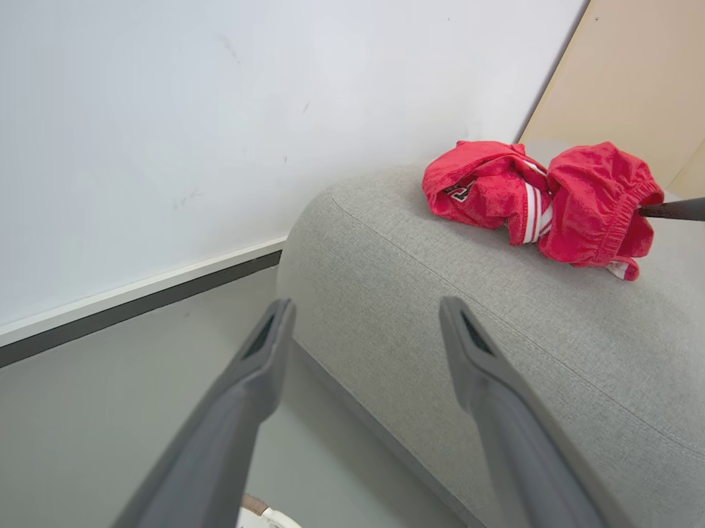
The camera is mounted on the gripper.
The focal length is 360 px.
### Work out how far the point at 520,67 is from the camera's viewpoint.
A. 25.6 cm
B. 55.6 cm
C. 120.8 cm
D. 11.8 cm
C

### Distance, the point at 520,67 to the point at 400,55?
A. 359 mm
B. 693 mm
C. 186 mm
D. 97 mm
B

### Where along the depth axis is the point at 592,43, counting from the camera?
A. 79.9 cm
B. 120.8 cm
B

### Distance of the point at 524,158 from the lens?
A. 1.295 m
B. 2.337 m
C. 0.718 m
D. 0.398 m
D

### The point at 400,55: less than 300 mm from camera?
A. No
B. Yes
A

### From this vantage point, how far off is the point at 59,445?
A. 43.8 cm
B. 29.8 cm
A

